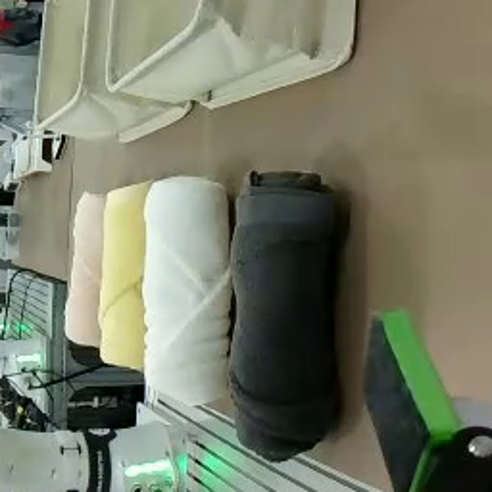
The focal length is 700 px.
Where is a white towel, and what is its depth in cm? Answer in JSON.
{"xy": [187, 279], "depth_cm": 64.0}
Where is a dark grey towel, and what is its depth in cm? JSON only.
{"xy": [285, 243], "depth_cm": 48.6}
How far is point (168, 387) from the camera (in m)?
0.629
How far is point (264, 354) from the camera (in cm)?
47.4
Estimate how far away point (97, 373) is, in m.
2.171
